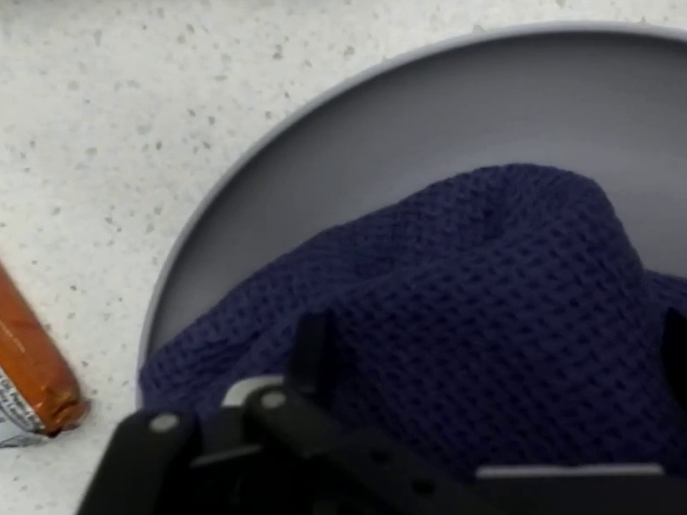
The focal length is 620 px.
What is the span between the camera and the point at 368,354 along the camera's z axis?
0.487 feet

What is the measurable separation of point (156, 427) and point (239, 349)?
0.060m

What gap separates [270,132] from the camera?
0.555 ft

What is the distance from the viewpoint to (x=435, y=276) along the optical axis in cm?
14.3

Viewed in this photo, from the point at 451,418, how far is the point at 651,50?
0.345ft

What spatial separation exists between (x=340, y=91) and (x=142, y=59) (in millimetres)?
63

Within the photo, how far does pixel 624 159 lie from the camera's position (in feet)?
0.571

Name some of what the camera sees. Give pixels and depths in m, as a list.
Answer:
- navy waffle-weave cloth (511, 264): 0.139 m

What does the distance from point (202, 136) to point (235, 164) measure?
24mm

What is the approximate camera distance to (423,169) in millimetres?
182

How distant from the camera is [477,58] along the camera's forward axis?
159mm

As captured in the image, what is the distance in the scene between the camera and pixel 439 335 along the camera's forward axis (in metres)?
0.142

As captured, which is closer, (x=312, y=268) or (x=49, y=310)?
(x=312, y=268)

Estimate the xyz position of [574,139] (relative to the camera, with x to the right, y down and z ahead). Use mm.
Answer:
(66, -34, 173)

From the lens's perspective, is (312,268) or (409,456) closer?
(409,456)

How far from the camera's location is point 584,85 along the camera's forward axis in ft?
0.536

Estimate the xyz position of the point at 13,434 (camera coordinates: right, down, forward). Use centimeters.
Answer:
(-10.9, 5.8, 21.1)

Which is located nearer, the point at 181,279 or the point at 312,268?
the point at 312,268
